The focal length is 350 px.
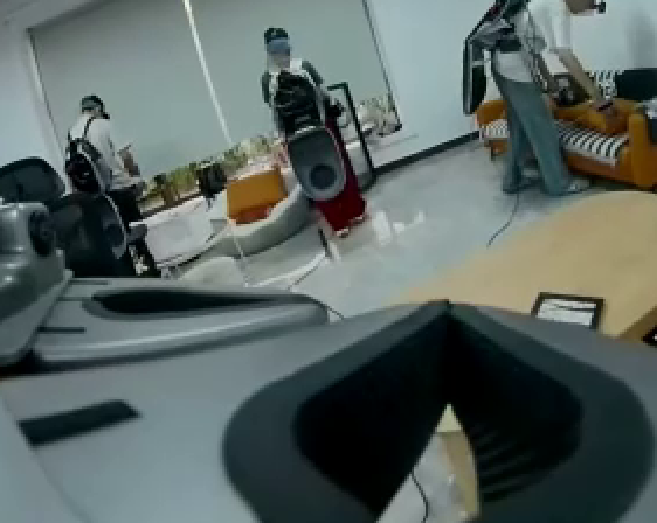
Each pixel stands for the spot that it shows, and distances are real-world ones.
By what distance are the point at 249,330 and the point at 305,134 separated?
2.190m

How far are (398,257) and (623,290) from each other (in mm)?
1472

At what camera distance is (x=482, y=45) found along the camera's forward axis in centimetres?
161.2

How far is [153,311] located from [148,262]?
204.9cm

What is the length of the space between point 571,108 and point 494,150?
3.919ft

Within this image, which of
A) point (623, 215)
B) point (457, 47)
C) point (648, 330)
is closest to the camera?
point (648, 330)

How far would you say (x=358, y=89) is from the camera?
3.318 meters

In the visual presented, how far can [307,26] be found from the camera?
118.61 inches

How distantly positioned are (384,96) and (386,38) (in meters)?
0.610

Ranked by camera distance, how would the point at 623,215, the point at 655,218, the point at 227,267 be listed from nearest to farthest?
the point at 655,218, the point at 623,215, the point at 227,267

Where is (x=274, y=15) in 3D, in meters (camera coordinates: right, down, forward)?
(-0.668, -2.240, 2.945)

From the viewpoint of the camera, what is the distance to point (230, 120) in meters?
3.349

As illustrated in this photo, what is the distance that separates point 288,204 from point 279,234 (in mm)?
254

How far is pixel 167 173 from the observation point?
349.2 cm

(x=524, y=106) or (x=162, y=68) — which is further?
(x=162, y=68)

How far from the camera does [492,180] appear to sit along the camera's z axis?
2.411 metres

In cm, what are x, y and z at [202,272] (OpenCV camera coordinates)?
(-79.2, 8.6, 240.0)

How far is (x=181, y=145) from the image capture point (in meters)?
3.400

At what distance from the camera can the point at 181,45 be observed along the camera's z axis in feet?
9.880

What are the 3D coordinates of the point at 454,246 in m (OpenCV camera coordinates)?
(0.682, -0.061, 1.912)

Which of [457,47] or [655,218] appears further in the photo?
[457,47]

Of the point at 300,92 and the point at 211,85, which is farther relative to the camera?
the point at 211,85

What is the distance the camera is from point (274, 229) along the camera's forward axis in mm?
2847
